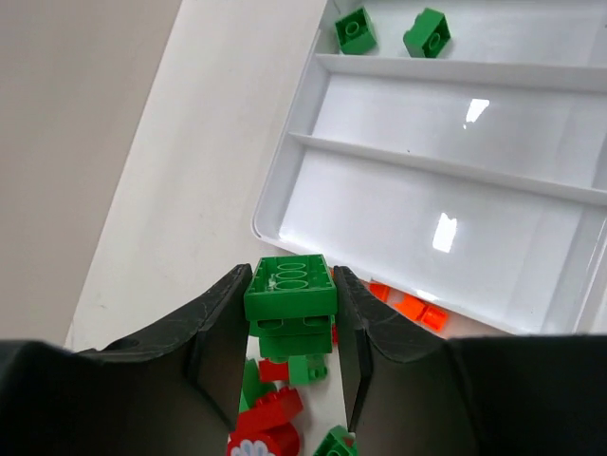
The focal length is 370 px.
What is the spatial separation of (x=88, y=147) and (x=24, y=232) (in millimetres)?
138

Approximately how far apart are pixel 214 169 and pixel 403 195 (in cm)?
24.4

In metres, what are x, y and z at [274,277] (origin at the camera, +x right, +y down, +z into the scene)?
(-0.013, 0.019, 0.157)

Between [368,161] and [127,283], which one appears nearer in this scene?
[368,161]

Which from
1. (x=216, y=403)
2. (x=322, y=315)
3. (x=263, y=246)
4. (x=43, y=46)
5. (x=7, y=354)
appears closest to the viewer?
(x=7, y=354)

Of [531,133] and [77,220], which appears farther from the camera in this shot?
[77,220]

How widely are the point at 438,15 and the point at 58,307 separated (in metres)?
0.60

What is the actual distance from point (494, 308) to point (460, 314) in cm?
2.5

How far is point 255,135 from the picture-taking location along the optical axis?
1.425ft

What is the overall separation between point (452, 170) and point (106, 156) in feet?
1.56

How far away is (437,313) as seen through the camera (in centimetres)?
28.9

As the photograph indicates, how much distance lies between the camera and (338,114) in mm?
371

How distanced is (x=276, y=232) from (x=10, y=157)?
13.58 inches

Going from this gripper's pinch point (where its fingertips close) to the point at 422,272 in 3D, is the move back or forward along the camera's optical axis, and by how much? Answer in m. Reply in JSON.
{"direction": "forward", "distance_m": 0.154}

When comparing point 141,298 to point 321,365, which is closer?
point 321,365

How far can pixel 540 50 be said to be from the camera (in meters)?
0.29

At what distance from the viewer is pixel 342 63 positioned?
1.170 ft

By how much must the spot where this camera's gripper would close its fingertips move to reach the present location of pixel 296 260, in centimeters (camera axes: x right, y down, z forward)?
(0.1, -0.3, 3.0)

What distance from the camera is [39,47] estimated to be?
439mm

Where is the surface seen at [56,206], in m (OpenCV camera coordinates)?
(-0.339, -0.036, 0.498)

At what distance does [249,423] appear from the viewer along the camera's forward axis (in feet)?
1.03

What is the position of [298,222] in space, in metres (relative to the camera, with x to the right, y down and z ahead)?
(-0.008, -0.011, 0.374)

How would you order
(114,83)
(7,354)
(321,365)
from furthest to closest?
(114,83) → (321,365) → (7,354)

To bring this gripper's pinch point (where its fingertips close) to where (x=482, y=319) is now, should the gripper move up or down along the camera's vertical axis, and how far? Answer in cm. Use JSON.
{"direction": "down", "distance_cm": 4.6}

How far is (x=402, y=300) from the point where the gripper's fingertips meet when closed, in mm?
178

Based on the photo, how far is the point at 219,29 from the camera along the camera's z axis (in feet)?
1.66

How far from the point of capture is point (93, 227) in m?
0.55
